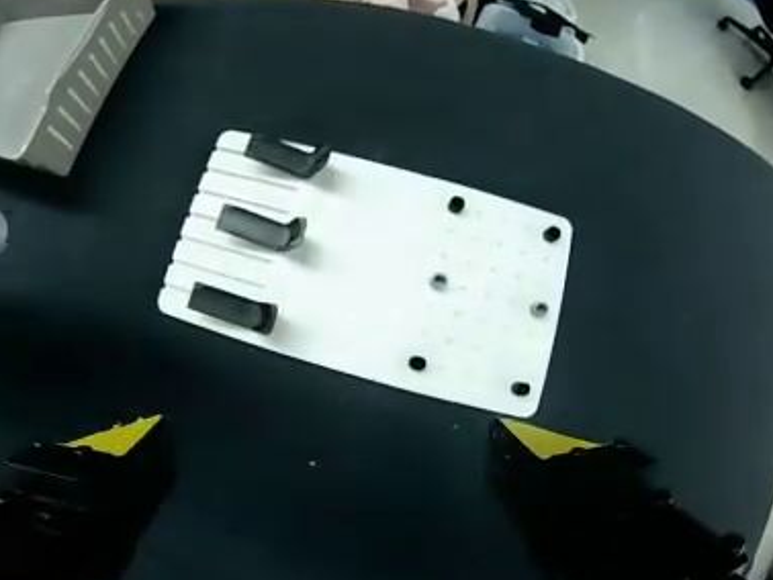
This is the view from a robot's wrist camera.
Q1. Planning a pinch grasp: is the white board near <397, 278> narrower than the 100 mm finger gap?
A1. No

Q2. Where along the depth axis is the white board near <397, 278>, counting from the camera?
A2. Roughly 309 mm

